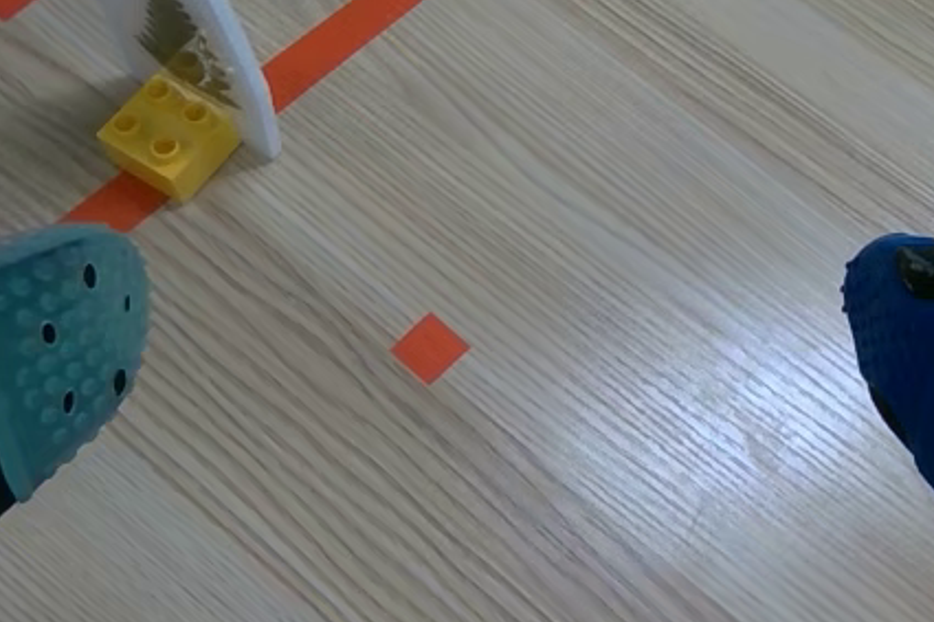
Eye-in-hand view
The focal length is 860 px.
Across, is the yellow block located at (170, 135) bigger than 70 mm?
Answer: nope
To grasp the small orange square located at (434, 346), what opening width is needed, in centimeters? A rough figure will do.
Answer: 2 cm
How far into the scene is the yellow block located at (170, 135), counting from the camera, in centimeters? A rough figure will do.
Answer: 30 cm
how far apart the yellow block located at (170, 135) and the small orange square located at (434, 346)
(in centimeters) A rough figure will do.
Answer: 12 cm
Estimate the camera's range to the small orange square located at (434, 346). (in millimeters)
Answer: 309 mm
